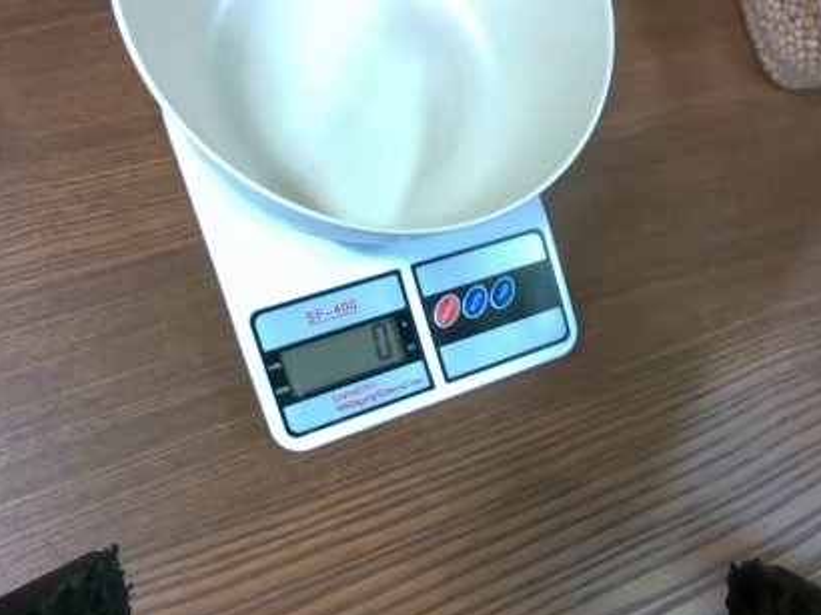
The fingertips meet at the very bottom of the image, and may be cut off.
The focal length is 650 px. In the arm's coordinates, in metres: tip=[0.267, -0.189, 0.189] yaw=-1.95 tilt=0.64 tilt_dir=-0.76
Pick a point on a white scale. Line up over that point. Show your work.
White scale: pixel (401, 329)
Spot straight below the gripper: (321, 495)
Offset right in the image ≈ 0.031 m
Offset up in the image ≈ 0.074 m
Image right, in the arm's axes = (cos(yaw), sin(yaw)) = (cos(-1.95), sin(-1.95)) = (-0.370, -0.929)
Image up, in the arm's axes = (-sin(yaw), cos(yaw)) = (0.929, -0.370)
Move = offset right * image right + offset up * image up = 0.031 * (-0.370, -0.929) + 0.074 * (0.929, -0.370) = (0.057, -0.056) m
Target = tip + move = (0.267, -0.189) + (0.057, -0.056) = (0.324, -0.245) m
Distance to move = sqrt(0.057^2 + (-0.056)^2) = 0.080 m
Already lined up (within 0.02 m)? 0.080 >= 0.02, so no
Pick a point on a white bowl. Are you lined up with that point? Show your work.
White bowl: pixel (373, 101)
Spot straight below the gripper: (321, 495)
Offset right in the image ≈ 0.013 m
Offset up in the image ≈ 0.168 m
Image right, in the arm's axes = (cos(yaw), sin(yaw)) = (cos(-1.95), sin(-1.95)) = (-0.370, -0.929)
Image up, in the arm's axes = (-sin(yaw), cos(yaw)) = (0.929, -0.370)
Move = offset right * image right + offset up * image up = 0.013 * (-0.370, -0.929) + 0.168 * (0.929, -0.370) = (0.151, -0.074) m
Target = tip + move = (0.267, -0.189) + (0.151, -0.074) = (0.418, -0.263) m
Distance to move = sqrt(0.151^2 + (-0.074)^2) = 0.168 m
Lined up (within 0.02 m)? 0.168 >= 0.02, so no
